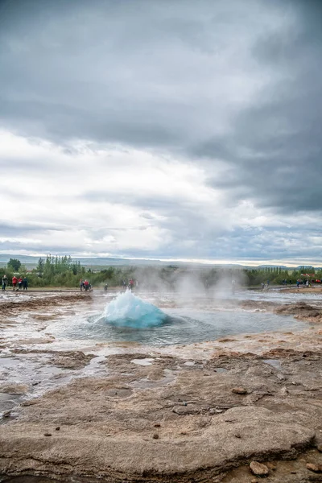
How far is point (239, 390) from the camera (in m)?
5.766
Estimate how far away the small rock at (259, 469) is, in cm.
344.0
